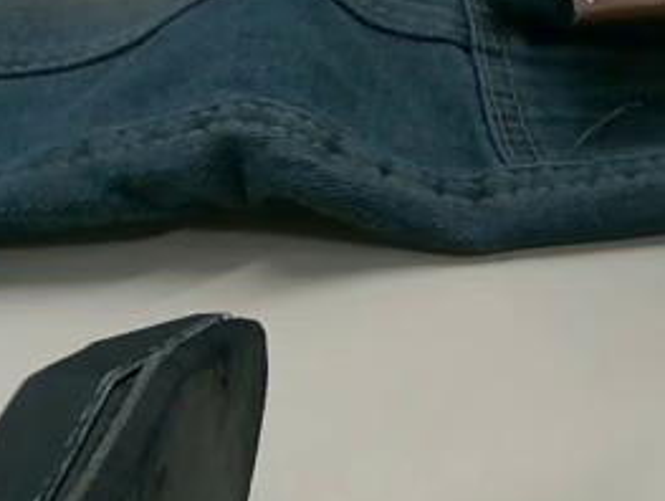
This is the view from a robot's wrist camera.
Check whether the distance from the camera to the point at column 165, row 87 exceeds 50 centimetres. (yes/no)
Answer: no
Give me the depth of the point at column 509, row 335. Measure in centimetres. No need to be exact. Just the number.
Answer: 19
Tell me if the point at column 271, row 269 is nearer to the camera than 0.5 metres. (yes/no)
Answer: yes
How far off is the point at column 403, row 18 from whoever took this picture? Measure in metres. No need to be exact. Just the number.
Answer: 0.24
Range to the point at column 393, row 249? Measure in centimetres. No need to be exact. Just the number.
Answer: 21
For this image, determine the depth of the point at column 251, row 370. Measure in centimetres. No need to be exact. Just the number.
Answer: 10
